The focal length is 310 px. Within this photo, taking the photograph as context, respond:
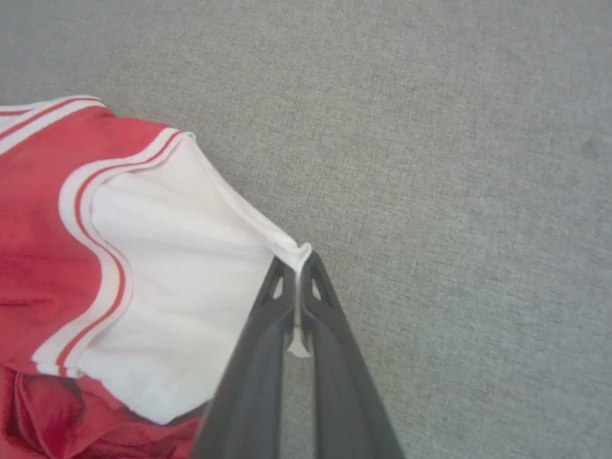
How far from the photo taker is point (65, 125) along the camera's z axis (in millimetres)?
167

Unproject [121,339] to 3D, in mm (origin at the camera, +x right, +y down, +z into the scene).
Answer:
(-86, 52, 142)

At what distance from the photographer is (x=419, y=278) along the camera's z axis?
6.32 inches

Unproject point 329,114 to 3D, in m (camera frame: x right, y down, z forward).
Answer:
(0.014, -0.067, 0.185)

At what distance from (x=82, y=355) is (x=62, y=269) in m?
0.045

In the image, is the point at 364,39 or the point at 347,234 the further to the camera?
the point at 364,39

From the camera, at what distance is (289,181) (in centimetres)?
17.6

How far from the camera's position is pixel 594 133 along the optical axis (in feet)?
0.576

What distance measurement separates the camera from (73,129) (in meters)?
0.165

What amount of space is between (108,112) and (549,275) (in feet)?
0.834

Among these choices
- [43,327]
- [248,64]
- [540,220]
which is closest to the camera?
[43,327]

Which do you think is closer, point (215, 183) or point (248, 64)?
point (215, 183)

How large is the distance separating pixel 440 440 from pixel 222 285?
12.1cm

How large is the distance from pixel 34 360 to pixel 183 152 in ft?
0.385

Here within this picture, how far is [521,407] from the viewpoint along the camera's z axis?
146 mm

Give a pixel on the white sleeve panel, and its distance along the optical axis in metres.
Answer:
(182, 287), 0.144 metres

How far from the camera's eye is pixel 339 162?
17.7 cm

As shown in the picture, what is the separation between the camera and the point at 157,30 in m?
0.210
